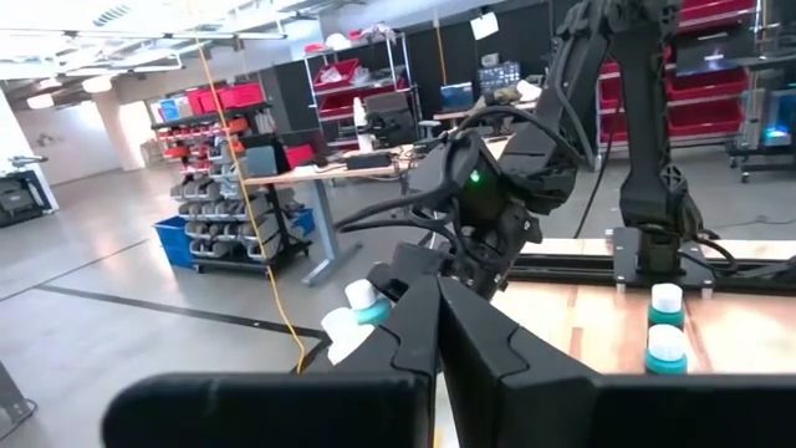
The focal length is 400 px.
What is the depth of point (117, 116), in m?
5.562
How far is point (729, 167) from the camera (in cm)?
350.8
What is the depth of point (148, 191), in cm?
565.3
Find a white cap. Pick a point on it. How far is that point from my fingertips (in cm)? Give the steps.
Where the fingertips would meet: pixel (438, 298), depth ≈ 11.0 cm
White cap: pixel (664, 336), depth ≈ 36.5 cm
Forward = object depth − fingertip depth = 36.5 − 11.0 = 25.5 cm
Right of the fingertips ≈ 23.1 cm
Down from the fingertips ≈ 8.1 cm
Total distance = √(forward² + right² + down²) = √(25.5² + 23.1² + 8.1²) = 35.3 cm
